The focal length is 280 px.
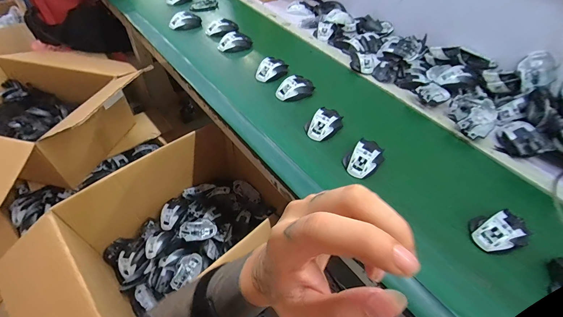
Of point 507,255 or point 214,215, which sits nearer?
point 507,255

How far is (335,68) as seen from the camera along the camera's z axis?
0.950 meters

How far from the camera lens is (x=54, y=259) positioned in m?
0.580

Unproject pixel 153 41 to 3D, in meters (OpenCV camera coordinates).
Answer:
(-0.416, -0.380, 0.909)

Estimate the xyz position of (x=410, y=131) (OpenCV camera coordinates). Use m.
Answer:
(0.400, -0.084, 0.866)

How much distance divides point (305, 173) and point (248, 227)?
43.3 centimetres

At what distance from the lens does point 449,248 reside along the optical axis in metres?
0.518

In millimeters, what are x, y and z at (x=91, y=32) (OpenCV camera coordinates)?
(-879, -583, 1295)

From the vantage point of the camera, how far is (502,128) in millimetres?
752

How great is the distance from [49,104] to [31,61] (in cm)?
22.6

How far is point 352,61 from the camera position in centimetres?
91.1

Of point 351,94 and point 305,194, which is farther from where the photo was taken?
point 351,94

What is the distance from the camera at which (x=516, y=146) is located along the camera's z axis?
694 millimetres

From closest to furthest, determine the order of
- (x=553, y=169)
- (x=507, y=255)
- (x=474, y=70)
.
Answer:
1. (x=507, y=255)
2. (x=553, y=169)
3. (x=474, y=70)

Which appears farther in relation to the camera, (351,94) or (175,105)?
(175,105)

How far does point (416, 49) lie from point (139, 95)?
1209 millimetres

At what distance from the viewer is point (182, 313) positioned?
263mm

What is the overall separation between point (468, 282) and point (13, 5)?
2682mm

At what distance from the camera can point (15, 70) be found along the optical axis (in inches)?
43.32

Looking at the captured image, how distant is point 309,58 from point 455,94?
47.7 cm

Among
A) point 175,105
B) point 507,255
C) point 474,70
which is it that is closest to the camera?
point 507,255

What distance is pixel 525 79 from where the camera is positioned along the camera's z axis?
0.818 metres

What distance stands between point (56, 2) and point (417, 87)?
1.433 metres
